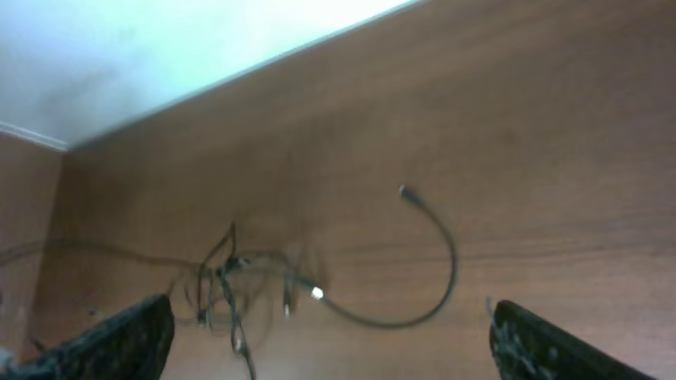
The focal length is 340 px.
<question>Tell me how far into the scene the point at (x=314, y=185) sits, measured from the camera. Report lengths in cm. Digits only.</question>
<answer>53</answer>
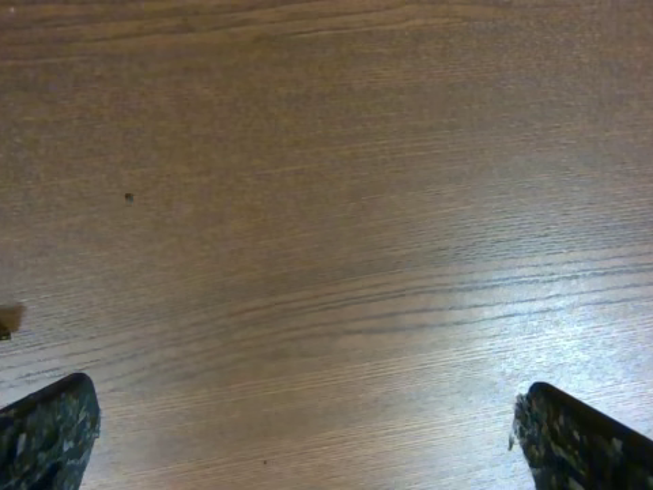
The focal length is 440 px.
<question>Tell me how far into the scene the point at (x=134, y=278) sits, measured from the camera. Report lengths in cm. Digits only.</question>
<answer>23</answer>
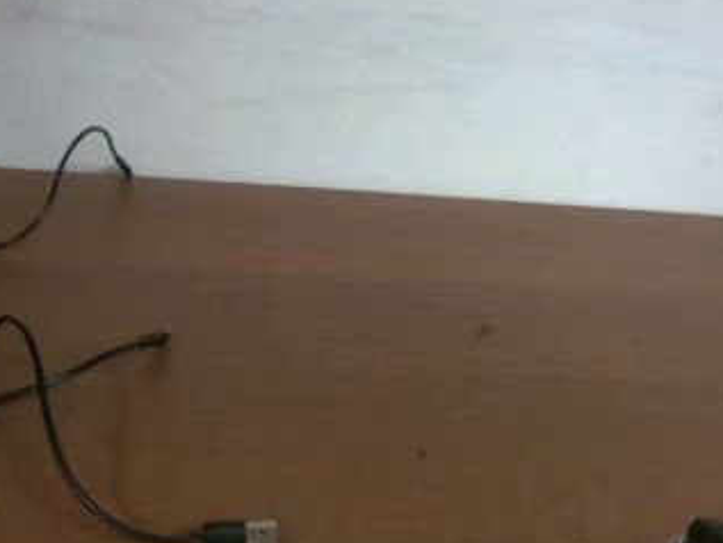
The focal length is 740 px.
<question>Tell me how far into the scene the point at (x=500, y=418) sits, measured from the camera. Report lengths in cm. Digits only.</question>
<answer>39</answer>
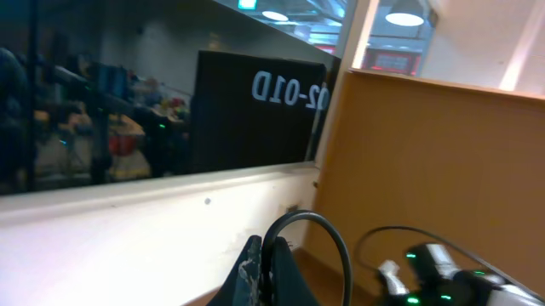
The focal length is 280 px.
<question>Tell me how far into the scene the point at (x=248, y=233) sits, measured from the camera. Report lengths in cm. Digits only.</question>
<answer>92</answer>
